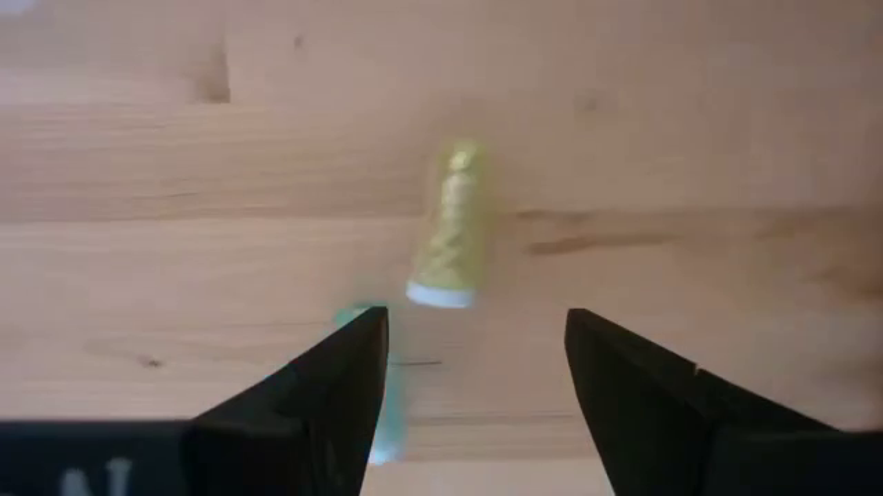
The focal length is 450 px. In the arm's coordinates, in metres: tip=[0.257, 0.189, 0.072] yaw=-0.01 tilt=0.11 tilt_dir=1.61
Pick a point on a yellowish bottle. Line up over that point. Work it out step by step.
Yellowish bottle: at (453, 226)
Going straight down, the gripper lands at: (466, 245)
Error right in the picture ~ -0.005 m
Error up in the picture ~ 0.008 m
Picture right, in the arm's axes = (cos(yaw), sin(yaw)) = (cos(-0.01), sin(-0.01)) = (1.000, -0.010)
Picture up, in the arm's axes = (-sin(yaw), cos(yaw)) = (0.010, 1.000)
Move = error right * picture right + error up * picture up = -0.005 * (1.000, -0.010) + 0.008 * (0.010, 1.000) = (-0.005, 0.008) m
New position = tip + move = (0.257, 0.189) + (-0.005, 0.008) = (0.252, 0.197) m
Distance to move = sqrt((-0.005)**2 + 0.008**2) = 0.009 m
Lined up before moving (within 0.02 m)? 0.009 < 0.02, so yes
